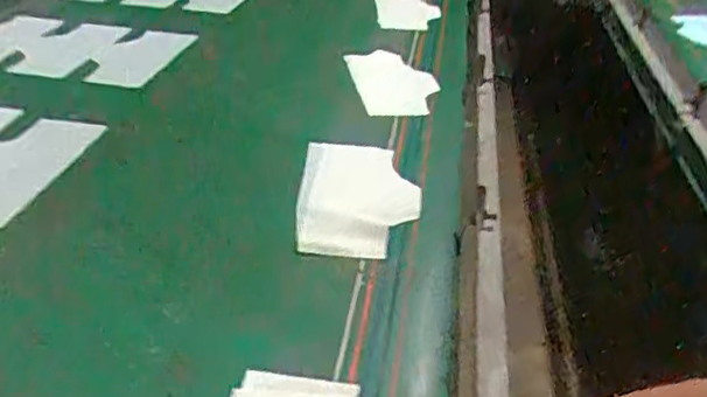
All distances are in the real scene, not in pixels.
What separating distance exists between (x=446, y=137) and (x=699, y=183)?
2.026 feet

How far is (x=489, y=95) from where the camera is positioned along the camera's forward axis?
160.6 centimetres

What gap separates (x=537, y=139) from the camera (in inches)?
75.26

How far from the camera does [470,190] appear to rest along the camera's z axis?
1.30 meters

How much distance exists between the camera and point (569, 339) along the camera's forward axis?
1.79 meters

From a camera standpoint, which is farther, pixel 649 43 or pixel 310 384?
pixel 649 43

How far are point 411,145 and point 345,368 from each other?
1.917ft

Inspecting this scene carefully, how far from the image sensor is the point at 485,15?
2.20m

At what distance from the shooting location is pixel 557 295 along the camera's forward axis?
5.834ft

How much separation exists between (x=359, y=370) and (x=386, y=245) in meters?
0.26

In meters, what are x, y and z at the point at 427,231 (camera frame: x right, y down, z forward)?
(0.110, 0.050, 1.053)

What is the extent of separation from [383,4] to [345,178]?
4.739 feet

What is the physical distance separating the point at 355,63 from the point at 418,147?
39.1cm

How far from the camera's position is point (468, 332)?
90.8cm

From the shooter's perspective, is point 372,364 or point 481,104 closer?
point 372,364

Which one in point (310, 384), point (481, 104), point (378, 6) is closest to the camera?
point (310, 384)

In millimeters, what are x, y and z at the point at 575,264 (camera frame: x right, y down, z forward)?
(595, 176, 1892)

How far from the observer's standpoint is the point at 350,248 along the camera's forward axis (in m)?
0.98

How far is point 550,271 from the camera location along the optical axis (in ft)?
5.80

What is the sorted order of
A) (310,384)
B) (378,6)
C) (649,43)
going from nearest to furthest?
1. (310,384)
2. (649,43)
3. (378,6)

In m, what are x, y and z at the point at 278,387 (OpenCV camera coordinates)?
(-0.078, 0.195, 0.730)

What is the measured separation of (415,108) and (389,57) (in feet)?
0.49
